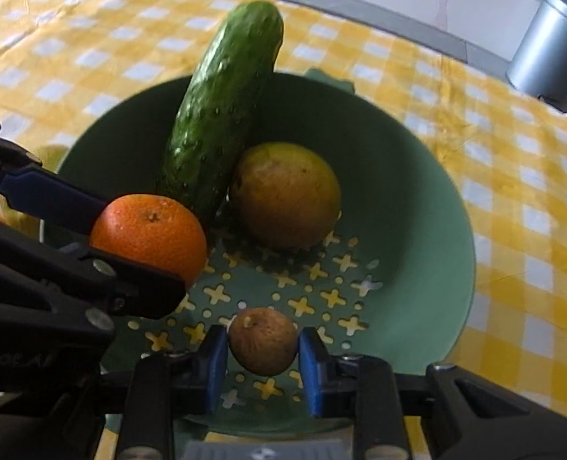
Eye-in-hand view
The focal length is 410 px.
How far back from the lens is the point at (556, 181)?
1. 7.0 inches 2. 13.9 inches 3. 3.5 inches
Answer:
2.
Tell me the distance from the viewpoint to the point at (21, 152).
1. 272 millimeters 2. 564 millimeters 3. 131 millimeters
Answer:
3.
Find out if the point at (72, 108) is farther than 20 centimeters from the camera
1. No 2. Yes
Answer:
2.
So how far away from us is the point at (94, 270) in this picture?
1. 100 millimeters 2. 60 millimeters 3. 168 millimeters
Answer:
1.
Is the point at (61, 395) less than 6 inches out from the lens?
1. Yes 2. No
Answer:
1.
